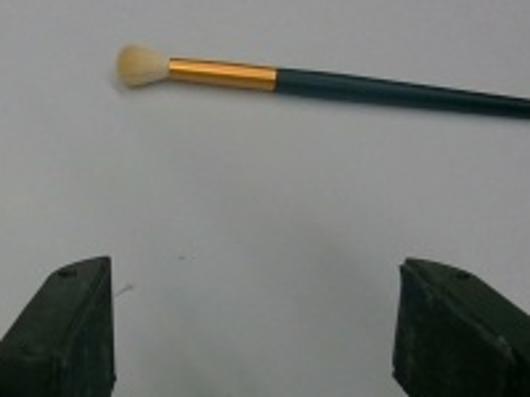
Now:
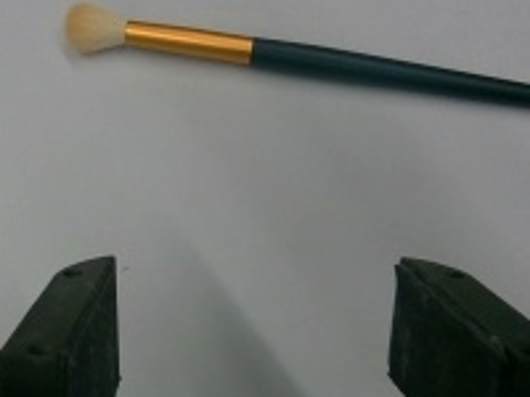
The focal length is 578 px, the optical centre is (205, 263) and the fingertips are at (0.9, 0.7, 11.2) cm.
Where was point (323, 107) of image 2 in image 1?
[339, 122]
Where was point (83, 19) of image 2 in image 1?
[133, 58]
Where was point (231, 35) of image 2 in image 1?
[258, 67]
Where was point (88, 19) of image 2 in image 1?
[137, 57]
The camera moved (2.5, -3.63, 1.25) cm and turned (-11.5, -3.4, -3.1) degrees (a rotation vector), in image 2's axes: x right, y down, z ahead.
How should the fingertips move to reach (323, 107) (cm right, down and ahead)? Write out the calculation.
In image 1: (339, 122)
Lens distortion: small
Corrected for the turn = (339, 122) rotated by (11.5, 3.4, 3.1) degrees = (399, -3)
Parallax in y = -3 - 107 = -110 px
Pixels from centre = -3 - 263 = -266 px
Depth = (focal length * move down - pixels from centre * move ahead) / parallax = (578 * (-3.63) - (-266) * 1.25) / (-110) = (-2098.14 - (-332.5)) / (-110) = -1765.64 / (-110) = 16.1 cm
Right of the camera = (x - centre x) * depth / focal length = (323 - 205) * 16.1 / 578 = 3.3 cm
Down from the camera = (y - centre y) * depth / focal length = (107 - 263) * 16.1 / 578 = -4.3 cm
Offset = (right, down, depth) - fingertips = (3.3, -4.3, 16.1) - (0.9, 0.7, 11.2) = (2.4, -5.0, 4.9) cm
Would closing now pinch that exact spot? no
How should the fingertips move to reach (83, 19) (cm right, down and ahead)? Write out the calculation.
In image 1: (133, 58)
Lens distortion: small
Corrected for the turn = (133, 58) rotated by (11.5, 3.4, 3.1) degrees = (178, -86)
Parallax in y = -86 - 19 = -105 px
Pixels from centre = -86 - 263 = -349 px
Depth = (focal length * move down - pixels from centre * move ahead) / parallax = (578 * (-3.63) - (-349) * 1.25) / (-105) = (-2098.14 - (-436.25)) / (-105) = -1661.89 / (-105) = 15.8 cm
Right of the camera = (x - centre x) * depth / focal length = (83 - 205) * 15.8 / 578 = -3.3 cm
Down from the camera = (y - centre y) * depth / focal length = (19 - 263) * 15.8 / 578 = -6.7 cm
Offset = (right, down, depth) - fingertips = (-3.3, -6.7, 15.8) - (0.9, 0.7, 11.2) = (-4.2, -7.4, 4.6) cm
Would closing now pinch that exact spot? no
